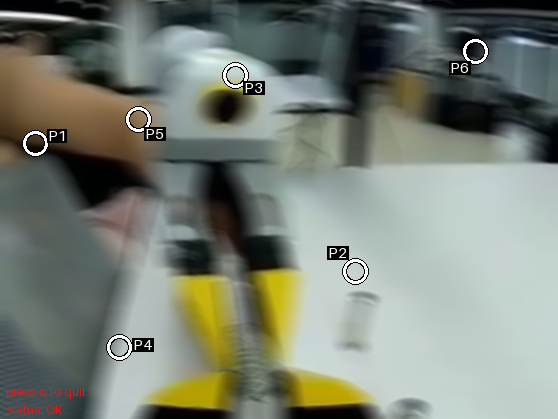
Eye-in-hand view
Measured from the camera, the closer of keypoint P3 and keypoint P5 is keypoint P3.
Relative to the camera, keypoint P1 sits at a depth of 27 centimetres.
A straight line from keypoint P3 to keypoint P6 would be 541 centimetres long.
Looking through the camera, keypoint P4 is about 27 centimetres away.
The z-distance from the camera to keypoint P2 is 38 centimetres.
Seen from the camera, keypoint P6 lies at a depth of 405 centimetres.
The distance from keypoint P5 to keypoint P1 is 13 centimetres.
